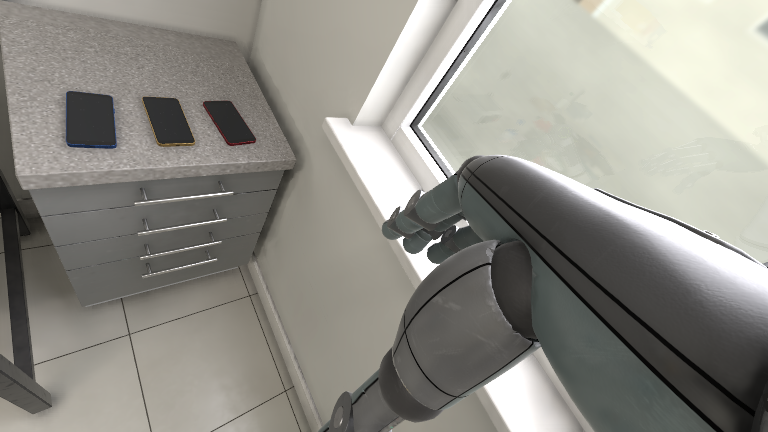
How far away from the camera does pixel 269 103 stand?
104.1 centimetres

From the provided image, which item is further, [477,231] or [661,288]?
[477,231]

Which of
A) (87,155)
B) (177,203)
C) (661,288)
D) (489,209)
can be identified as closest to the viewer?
(661,288)

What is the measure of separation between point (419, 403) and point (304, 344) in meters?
1.162

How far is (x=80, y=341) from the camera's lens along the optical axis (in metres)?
1.046

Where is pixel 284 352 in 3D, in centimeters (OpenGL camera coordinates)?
(-39.5, -54.2, -128.1)

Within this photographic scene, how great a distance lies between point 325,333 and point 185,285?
0.670 meters

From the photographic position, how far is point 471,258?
0.296 ft

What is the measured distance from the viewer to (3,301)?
1.014 m

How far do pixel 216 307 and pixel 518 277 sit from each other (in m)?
1.445

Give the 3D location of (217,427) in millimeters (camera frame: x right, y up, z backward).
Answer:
(-559, -711, -1084)

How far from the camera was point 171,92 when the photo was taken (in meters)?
0.779

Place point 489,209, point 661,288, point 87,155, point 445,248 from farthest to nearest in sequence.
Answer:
point 87,155 → point 445,248 → point 489,209 → point 661,288

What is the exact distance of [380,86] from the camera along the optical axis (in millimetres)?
678

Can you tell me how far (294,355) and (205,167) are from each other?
0.826 meters

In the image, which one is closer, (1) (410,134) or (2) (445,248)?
(2) (445,248)

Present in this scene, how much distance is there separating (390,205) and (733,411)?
60.3cm

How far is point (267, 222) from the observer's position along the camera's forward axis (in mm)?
1224

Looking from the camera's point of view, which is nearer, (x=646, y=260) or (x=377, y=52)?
(x=646, y=260)

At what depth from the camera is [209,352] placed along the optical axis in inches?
47.03

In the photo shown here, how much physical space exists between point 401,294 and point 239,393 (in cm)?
86.2

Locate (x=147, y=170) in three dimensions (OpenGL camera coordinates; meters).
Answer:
(-0.473, 0.091, -0.645)

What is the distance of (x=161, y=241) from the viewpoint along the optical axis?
2.967 ft
